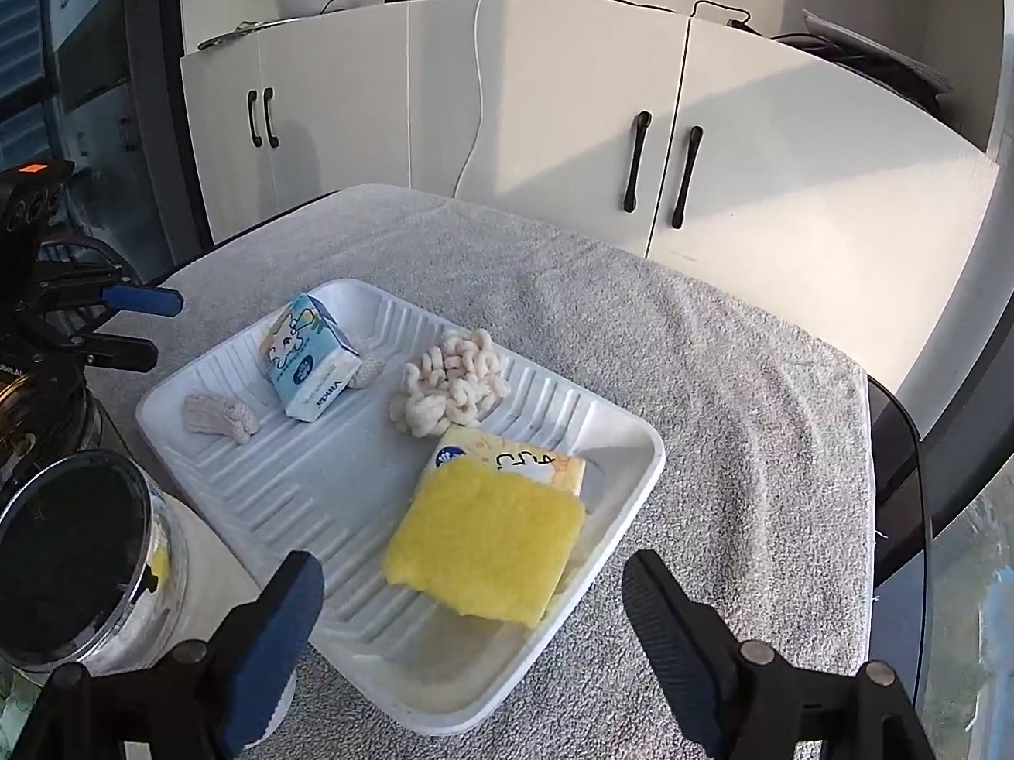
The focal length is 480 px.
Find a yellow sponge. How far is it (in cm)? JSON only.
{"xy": [485, 546], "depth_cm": 17.5}
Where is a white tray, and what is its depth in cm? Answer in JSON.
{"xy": [315, 484], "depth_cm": 25.2}
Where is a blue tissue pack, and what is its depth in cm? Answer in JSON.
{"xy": [309, 368], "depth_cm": 26.4}
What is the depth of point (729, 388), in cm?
32.0
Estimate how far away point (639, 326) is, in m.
0.368
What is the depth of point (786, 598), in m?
0.206
